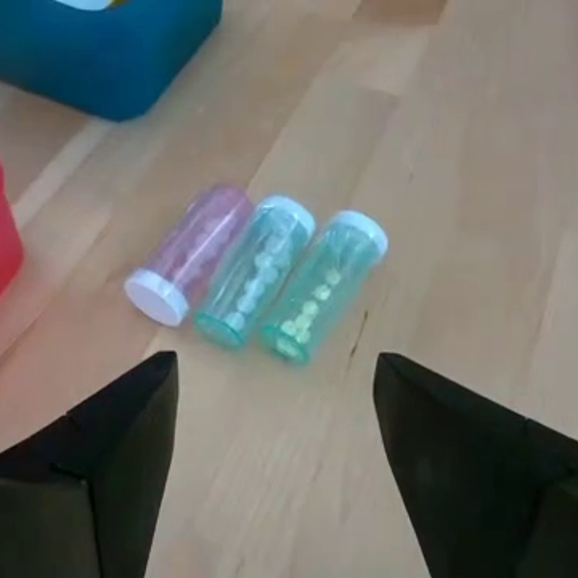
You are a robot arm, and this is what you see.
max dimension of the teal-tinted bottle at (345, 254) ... 6.7 cm
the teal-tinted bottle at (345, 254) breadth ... 2.4 cm
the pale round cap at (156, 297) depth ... 20.1 cm
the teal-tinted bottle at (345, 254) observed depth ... 21.1 cm
